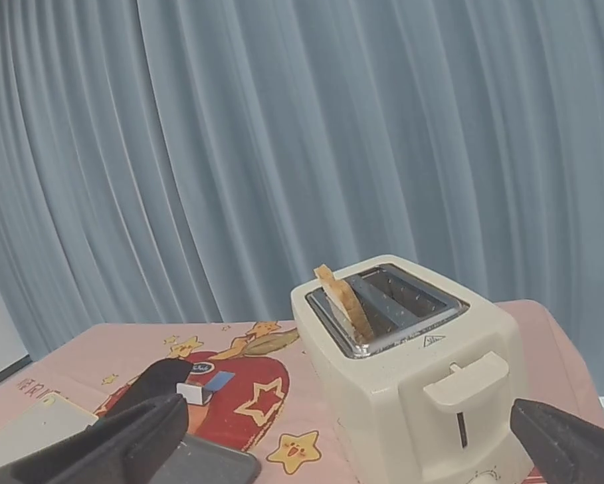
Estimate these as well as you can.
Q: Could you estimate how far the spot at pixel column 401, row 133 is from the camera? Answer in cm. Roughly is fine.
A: The spot at pixel column 401, row 133 sits about 93cm away.
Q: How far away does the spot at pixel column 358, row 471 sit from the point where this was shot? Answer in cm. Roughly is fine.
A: Its depth is about 26cm.
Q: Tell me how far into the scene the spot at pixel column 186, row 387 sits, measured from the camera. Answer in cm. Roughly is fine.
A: Maybe 49cm.
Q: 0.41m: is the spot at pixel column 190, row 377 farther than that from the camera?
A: yes
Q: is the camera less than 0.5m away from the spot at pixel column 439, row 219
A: no
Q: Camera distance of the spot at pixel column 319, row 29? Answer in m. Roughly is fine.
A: Roughly 0.93m from the viewpoint.
